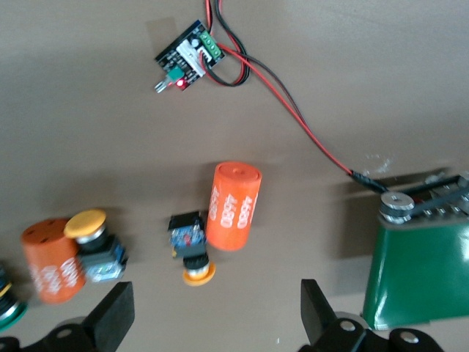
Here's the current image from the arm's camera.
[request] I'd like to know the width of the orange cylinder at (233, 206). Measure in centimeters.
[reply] About 4.5 centimeters, judging by the image.
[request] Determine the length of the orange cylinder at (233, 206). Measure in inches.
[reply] It's 3.6 inches long.
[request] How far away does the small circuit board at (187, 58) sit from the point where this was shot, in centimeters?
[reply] The depth is 23.7 centimeters.
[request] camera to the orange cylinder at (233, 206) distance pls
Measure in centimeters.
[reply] 26.8 centimeters.
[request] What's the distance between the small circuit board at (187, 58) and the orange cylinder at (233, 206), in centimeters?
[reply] 13.6 centimeters or so.
